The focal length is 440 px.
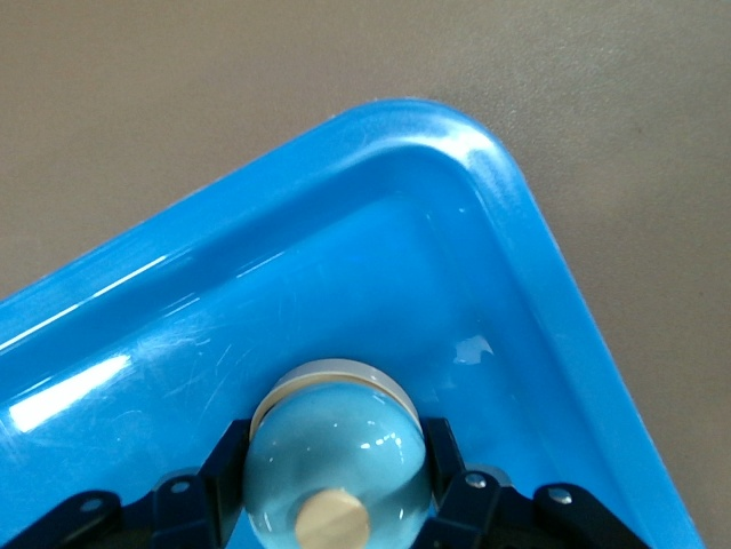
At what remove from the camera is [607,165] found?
153 millimetres

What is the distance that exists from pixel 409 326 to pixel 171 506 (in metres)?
0.087

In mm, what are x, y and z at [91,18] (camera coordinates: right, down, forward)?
(-95, -88, 151)

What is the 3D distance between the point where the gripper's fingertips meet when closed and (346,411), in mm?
47

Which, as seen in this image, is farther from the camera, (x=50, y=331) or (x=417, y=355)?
(x=417, y=355)

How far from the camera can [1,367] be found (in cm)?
13.3

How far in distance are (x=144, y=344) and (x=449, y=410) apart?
110 millimetres

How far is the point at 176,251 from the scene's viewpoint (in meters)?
0.121

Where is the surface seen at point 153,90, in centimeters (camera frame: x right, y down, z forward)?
(-7.5, -6.4, 15.2)

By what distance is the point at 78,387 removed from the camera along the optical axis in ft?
0.511

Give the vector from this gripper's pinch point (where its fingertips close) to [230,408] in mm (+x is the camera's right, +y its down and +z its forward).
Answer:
(-38, -13, -7)

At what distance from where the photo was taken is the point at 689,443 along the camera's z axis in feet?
0.528

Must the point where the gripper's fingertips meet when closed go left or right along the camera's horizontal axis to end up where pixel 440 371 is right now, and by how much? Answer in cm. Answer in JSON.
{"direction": "right", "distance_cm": 3.6}

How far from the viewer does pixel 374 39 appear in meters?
0.150

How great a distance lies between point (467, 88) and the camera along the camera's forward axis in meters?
0.151

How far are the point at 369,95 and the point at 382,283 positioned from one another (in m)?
0.065

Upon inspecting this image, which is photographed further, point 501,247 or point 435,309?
point 435,309

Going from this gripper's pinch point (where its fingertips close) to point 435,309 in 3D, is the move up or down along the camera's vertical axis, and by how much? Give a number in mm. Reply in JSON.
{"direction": "up", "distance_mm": 48}

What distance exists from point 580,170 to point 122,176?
161 mm

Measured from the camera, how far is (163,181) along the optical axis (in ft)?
0.508

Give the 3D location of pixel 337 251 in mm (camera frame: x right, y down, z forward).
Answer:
(-10, -9, 152)

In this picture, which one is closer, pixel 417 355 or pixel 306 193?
pixel 306 193

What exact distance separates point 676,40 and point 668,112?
0.078 ft

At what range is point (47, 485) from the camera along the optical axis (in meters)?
0.159

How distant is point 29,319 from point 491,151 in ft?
0.444
